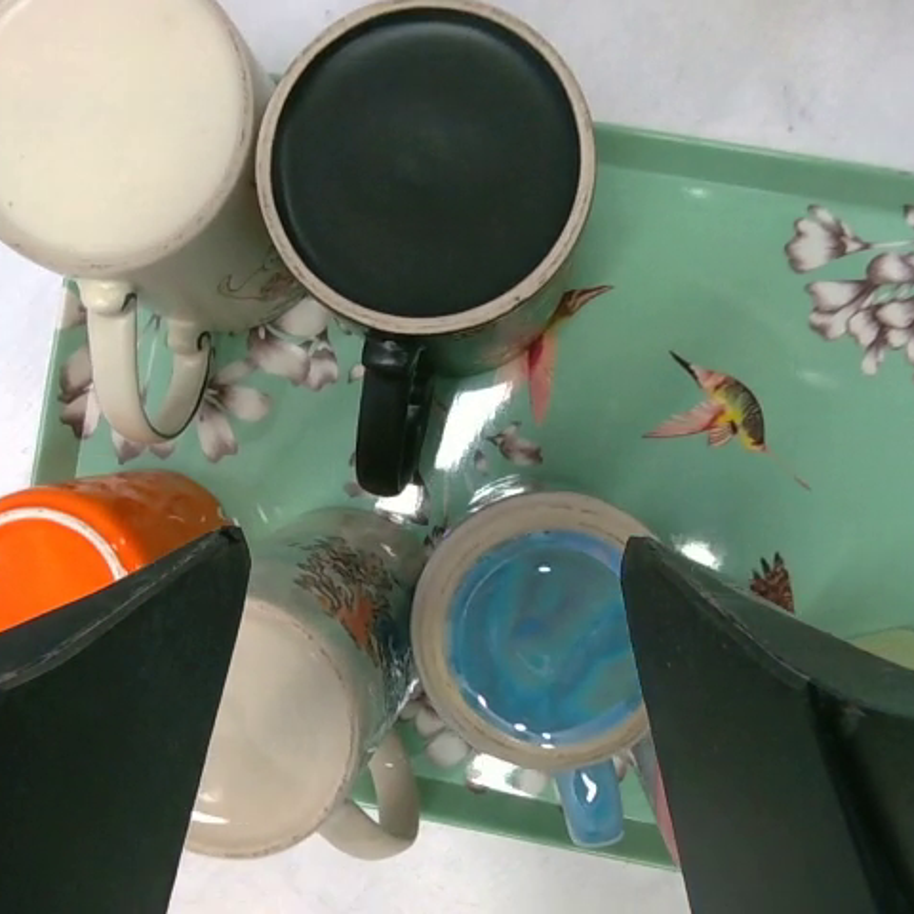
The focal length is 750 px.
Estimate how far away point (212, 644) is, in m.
0.13
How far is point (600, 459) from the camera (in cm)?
32.9
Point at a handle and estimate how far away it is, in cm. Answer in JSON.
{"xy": [109, 303], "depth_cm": 23.9}
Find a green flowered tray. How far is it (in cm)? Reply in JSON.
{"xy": [874, 313], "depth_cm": 32.0}
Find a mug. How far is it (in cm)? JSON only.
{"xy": [427, 141], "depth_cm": 22.3}
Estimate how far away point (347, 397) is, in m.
0.34
